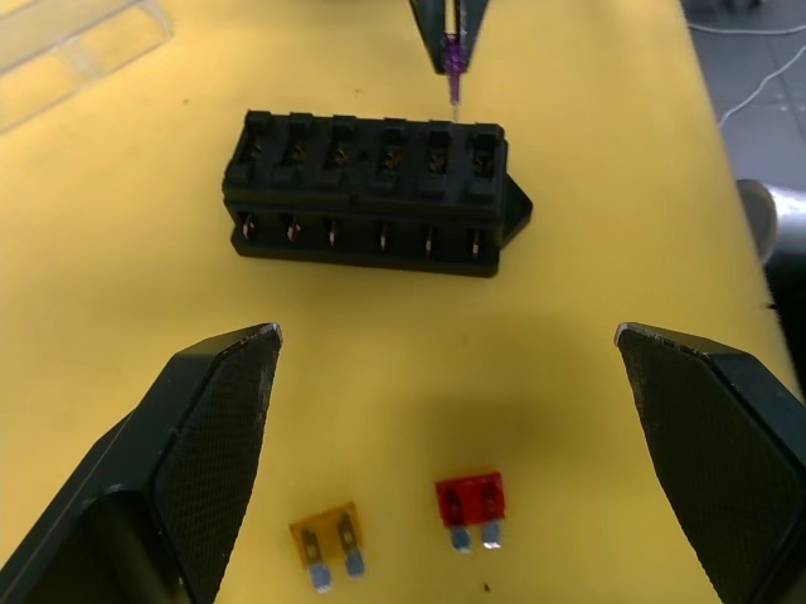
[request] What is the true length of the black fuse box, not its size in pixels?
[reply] about 10.3 cm
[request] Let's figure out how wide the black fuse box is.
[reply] about 4.8 cm
